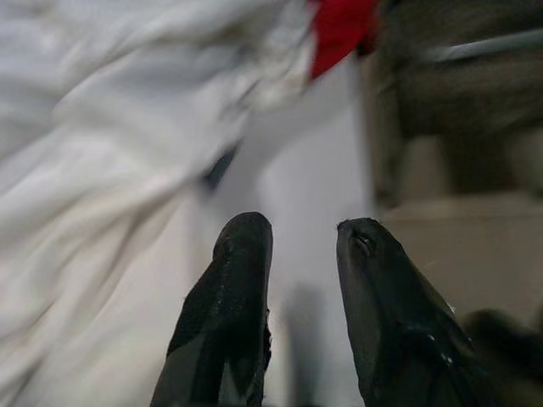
distance from camera to the point at 165,264 (metres) = 0.15
range to the point at 242,220 (metres) = 0.09
depth of the point at 69,115 (metres) = 0.17
